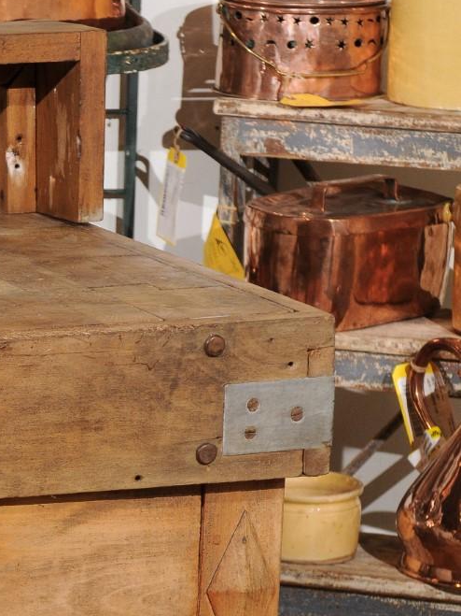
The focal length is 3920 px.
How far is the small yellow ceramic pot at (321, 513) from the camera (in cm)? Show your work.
Edges: (322, 474), (321, 564)
Real span ≈ 14.8 cm
Span in pixels = √((322 − 321)² + (564 − 474)²) = 90 px
Depth = focal length × real span ÷ span in pixels = 3920 × 14.8 ÷ 90 = 644.6 cm
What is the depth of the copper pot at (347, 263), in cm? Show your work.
Edges: (244, 254), (449, 254)
Real span ≈ 32.2 cm
Span in pixels = 449 − 244 = 205 px
Depth = focal length × real span ÷ span in pixels = 3920 × 32.2 ÷ 205 = 615.7 cm
